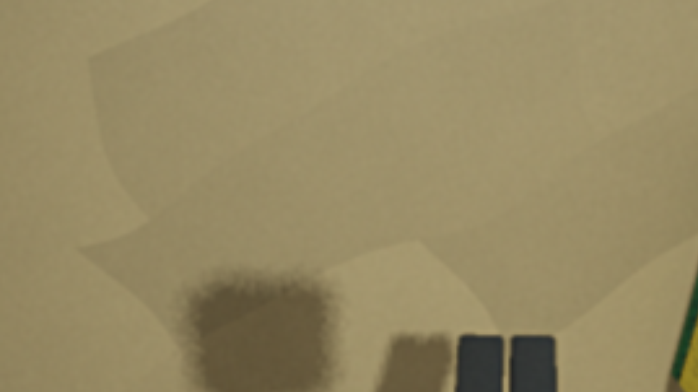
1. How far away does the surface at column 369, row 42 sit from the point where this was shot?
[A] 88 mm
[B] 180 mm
B
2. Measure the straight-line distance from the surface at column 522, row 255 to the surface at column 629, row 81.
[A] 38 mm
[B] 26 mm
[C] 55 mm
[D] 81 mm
C
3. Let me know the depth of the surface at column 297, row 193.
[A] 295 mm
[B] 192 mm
B
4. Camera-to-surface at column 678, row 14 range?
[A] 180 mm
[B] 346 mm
A
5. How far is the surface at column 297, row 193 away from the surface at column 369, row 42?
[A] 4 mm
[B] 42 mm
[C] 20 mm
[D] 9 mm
B
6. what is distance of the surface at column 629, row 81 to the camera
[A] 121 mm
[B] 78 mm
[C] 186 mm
C
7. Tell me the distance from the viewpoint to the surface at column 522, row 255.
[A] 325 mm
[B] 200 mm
B
